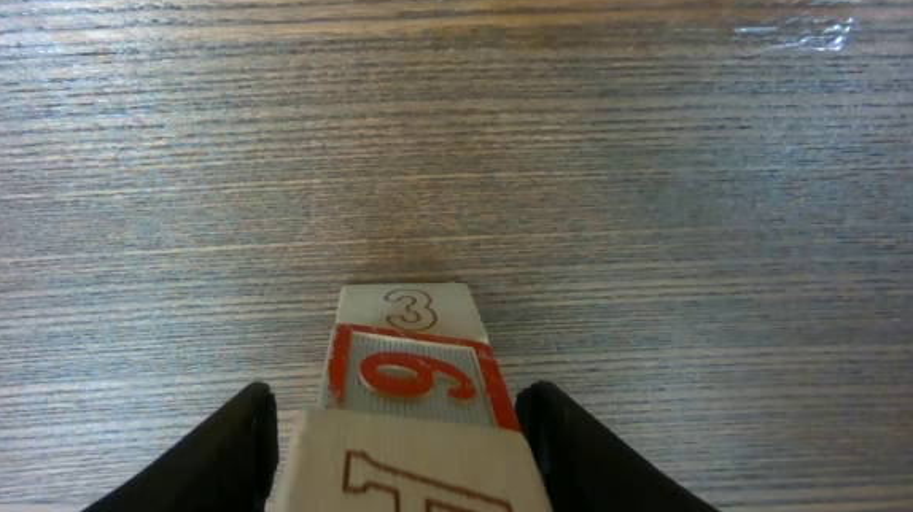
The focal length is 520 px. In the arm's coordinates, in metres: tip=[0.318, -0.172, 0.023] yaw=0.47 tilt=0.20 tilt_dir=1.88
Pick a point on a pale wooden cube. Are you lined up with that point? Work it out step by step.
Pale wooden cube: at (377, 463)
Going straight down, the gripper lands at: (396, 326)
Offset right in the picture ≈ -0.003 m
Offset up in the picture ≈ 0.015 m (measured in the arm's xy plane; from this camera angle, the point appears below the landing spot)
Picture right, in the arm's axes = (cos(yaw), sin(yaw)) = (cos(0.47), sin(0.47)) = (0.892, 0.453)
Picture up, in the arm's axes = (-sin(yaw), cos(yaw)) = (-0.453, 0.892)
Move = offset right × picture right + offset up × picture up = -0.003 × (0.892, 0.453) + 0.015 × (-0.453, 0.892) = (-0.009, 0.012) m
Goal = tip + move = (0.318, -0.172) + (-0.009, 0.012) = (0.309, -0.160) m
Distance to move = √((-0.009)² + 0.012²) = 0.015 m
Lined up (within 0.02 m)? 0.015 < 0.02, so yes
